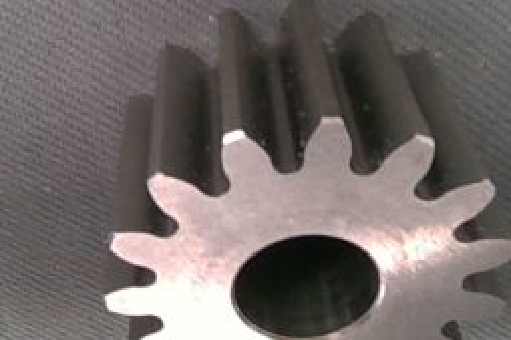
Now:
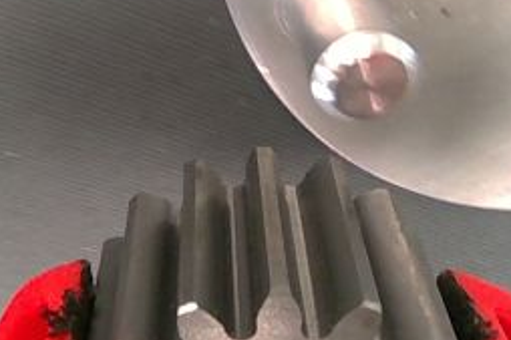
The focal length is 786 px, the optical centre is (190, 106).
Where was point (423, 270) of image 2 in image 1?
on the gripper
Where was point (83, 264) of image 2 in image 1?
on the gripper
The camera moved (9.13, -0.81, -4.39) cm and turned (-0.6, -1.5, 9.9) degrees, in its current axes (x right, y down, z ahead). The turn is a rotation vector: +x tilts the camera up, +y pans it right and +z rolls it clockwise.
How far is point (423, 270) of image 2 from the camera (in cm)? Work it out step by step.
Match in image 1: it moves with the camera, so can't triangulate
Depth ≈ 8.4 cm
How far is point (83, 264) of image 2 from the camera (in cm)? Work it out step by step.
Match in image 1: it moves with the camera, so can't triangulate
Depth ≈ 8.9 cm
